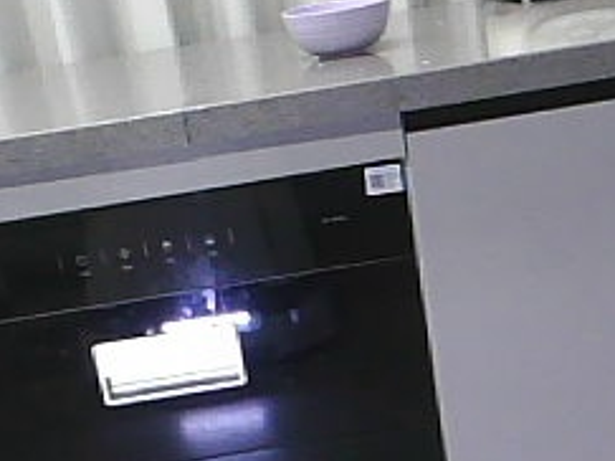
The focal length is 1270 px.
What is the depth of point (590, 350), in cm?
149.0
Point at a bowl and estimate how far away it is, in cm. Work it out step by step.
Pixel: (345, 24)
Endpoints: (291, 34), (386, 20)
Apparent size = √((386 - 291)² + (34 - 20)²) = 96 px
Actual size ≈ 11.3 cm
Distance = focal length · actual size / apparent size = 1270 · 11.3 / 96 = 149.5 cm
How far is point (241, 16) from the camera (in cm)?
192.6
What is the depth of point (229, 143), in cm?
134.1
